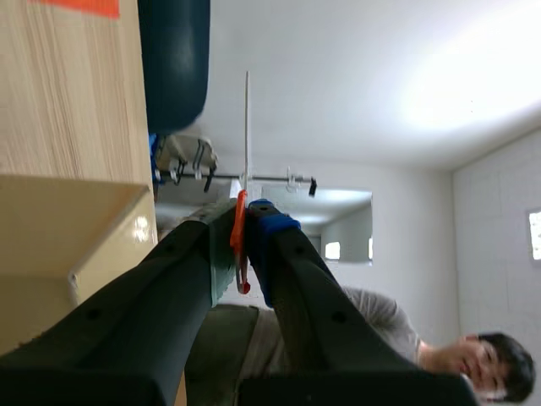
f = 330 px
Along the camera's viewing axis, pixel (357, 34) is 125.0 cm out.
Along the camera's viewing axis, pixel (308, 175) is 259.7 cm out.
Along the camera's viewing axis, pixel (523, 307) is 182.3 cm out.
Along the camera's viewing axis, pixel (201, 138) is 204.2 cm out.
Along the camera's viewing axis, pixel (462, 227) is 238.5 cm out.
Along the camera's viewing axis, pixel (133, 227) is 20.4 cm out.
